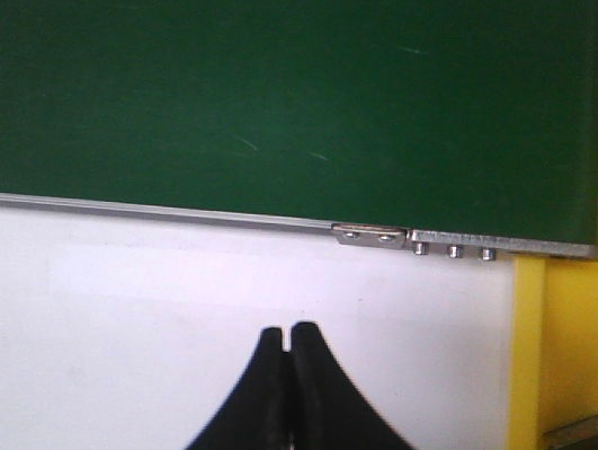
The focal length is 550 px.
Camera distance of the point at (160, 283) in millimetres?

324

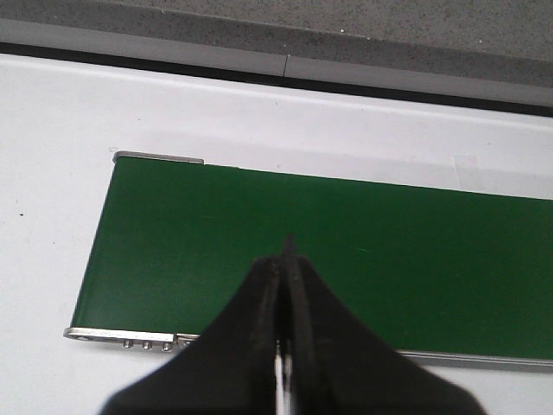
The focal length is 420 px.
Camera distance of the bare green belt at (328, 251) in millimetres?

364

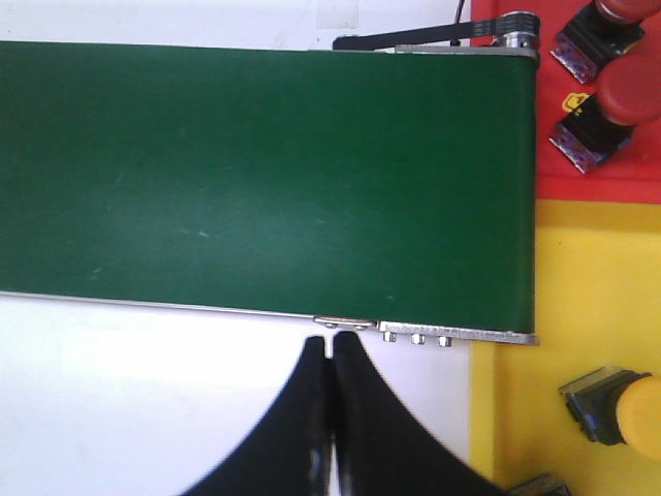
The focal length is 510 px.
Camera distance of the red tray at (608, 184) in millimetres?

300

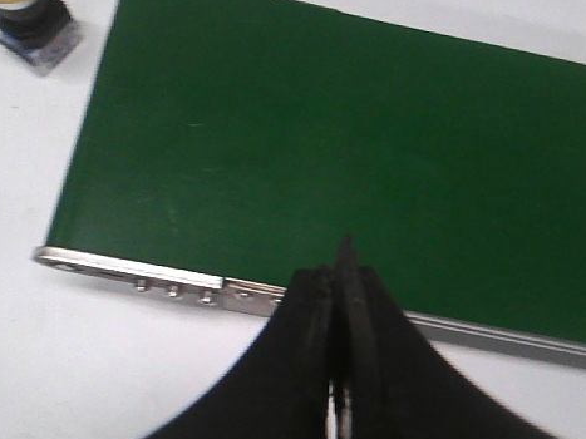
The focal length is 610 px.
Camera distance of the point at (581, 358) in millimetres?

351

